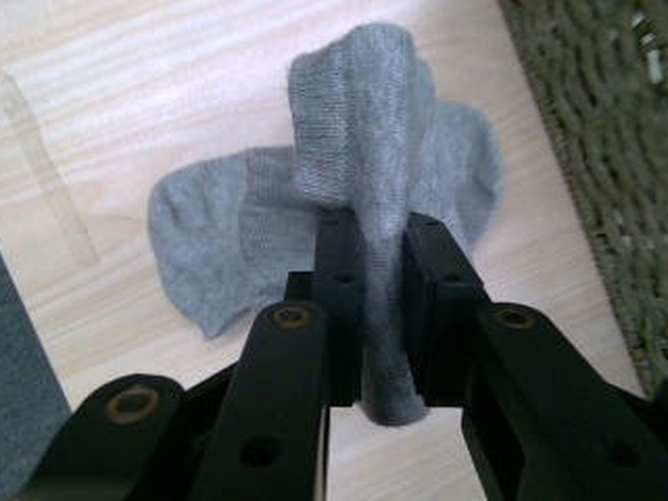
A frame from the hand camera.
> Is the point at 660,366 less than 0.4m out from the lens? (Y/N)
Y
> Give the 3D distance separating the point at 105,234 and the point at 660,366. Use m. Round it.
0.24m
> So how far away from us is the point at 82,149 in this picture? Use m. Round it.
0.19m
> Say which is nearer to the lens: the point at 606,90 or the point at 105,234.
the point at 606,90
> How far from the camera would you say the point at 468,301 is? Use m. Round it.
0.07m
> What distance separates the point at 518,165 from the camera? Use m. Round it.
0.20m
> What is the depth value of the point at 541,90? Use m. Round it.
0.19m
